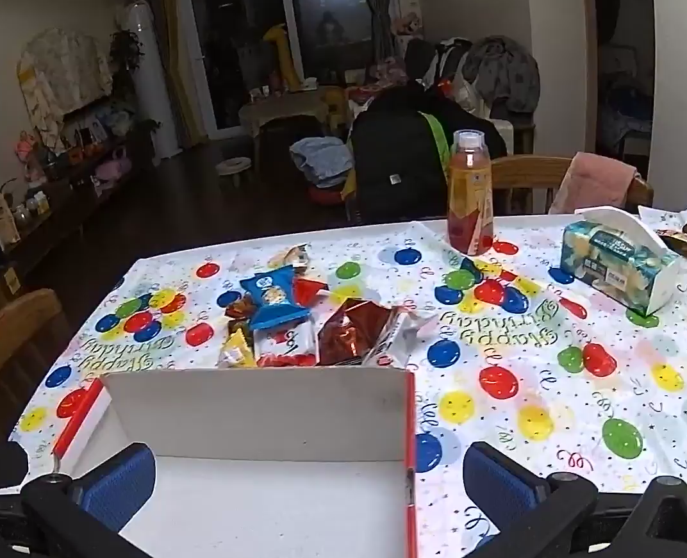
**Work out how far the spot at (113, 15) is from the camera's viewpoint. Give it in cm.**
About 407.3 cm.

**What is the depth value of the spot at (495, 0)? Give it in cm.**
I'd estimate 228.3 cm.

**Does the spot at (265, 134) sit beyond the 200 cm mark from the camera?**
yes

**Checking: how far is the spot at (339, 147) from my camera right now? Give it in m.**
It's 2.868 m away.

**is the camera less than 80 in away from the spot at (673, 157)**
yes

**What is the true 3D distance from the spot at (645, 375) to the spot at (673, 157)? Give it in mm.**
approx 983 mm

